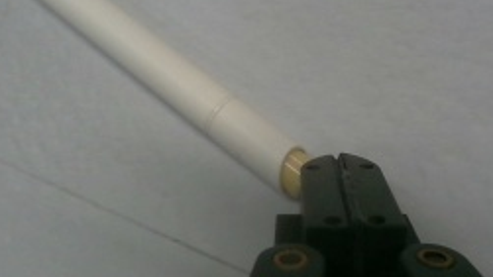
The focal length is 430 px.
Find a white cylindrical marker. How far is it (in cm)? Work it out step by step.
Position in the image: (256, 142)
Endpoints: (125, 67), (150, 34)
Size in pixels = √((150 − 125)² + (67 − 34)²) = 41 px
Actual size ≈ 1.2 cm
Distance from the camera = focal length × actual size / size in pixels = 430 × 1.2 / 41 = 12.6 cm
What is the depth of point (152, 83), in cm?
12.5
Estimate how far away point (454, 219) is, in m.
0.107
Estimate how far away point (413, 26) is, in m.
0.110
